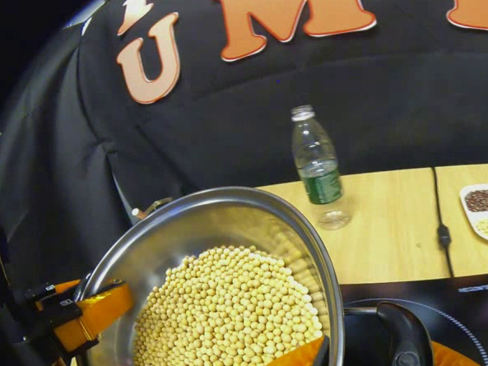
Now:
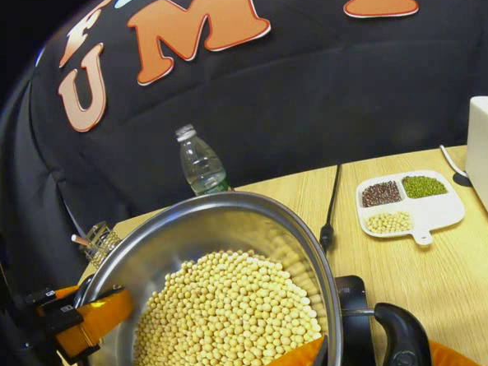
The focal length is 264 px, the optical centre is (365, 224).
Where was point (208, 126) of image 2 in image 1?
hidden
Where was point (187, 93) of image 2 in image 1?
[276, 76]
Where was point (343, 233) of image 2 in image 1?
[455, 235]
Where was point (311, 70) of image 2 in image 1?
[412, 71]
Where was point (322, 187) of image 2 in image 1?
[419, 188]
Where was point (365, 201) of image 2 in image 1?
[471, 206]
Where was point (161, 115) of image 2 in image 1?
[246, 95]
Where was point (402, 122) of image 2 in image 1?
out of view
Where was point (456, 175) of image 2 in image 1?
out of view
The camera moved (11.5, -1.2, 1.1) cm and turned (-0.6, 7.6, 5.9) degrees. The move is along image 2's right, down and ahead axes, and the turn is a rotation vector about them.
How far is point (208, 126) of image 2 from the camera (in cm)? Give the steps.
Same point in image 1: hidden, so can't triangulate
Estimated depth ≈ 52.2 cm
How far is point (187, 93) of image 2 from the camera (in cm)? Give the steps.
Same point in image 1: (276, 76)
Lens distortion: too large to triangulate
Estimated depth ≈ 44.7 cm
